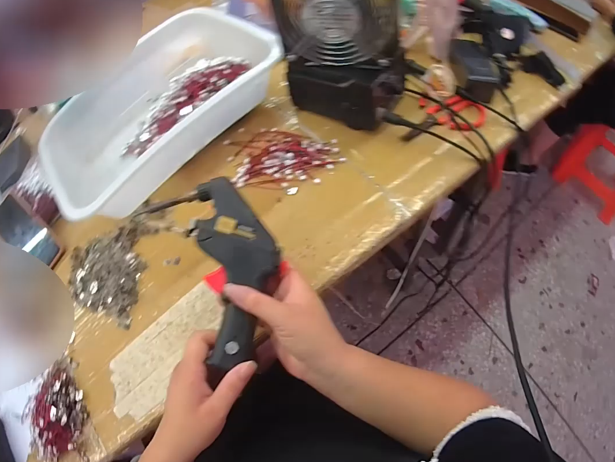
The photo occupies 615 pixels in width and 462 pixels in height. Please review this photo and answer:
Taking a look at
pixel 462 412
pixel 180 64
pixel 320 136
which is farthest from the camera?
pixel 180 64

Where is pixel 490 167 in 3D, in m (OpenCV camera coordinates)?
(0.686, -0.264, 1.213)

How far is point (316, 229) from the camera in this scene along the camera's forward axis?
16.63 inches

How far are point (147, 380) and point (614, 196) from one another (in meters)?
1.894

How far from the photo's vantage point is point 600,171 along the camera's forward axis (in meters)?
1.268

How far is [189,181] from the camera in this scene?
1.610 ft

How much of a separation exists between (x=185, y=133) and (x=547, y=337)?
1.254m

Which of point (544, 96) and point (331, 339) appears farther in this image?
point (544, 96)

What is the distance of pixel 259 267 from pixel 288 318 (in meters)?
0.058

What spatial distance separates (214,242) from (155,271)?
0.492 feet

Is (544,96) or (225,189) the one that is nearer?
(225,189)

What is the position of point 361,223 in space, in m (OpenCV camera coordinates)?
(0.063, -0.010, 0.417)

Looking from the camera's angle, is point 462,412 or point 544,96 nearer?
point 462,412

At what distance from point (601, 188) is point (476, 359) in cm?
108.2

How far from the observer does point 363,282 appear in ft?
3.662

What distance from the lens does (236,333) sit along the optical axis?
1.018ft

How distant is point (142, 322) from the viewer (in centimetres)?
39.7

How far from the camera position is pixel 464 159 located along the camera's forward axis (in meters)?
0.446

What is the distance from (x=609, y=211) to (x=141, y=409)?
6.060 ft

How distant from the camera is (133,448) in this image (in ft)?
1.077

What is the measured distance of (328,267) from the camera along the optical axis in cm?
39.6

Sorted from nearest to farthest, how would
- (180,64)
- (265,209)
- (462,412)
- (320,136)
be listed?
(462,412) < (265,209) < (320,136) < (180,64)

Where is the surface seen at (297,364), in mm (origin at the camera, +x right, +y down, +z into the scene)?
(-10, 123, 315)
